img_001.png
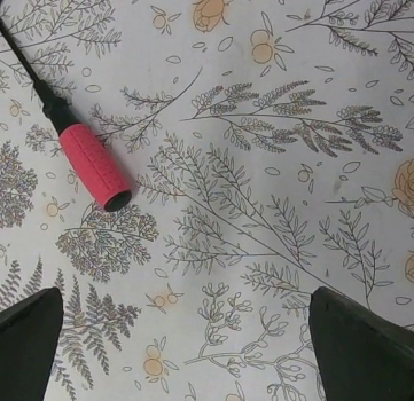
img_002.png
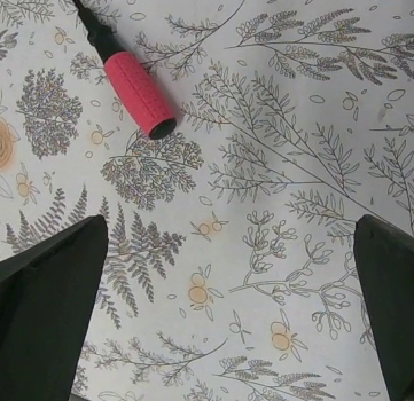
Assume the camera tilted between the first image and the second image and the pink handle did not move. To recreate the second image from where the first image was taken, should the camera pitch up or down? down
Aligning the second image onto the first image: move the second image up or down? down
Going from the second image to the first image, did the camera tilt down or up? up
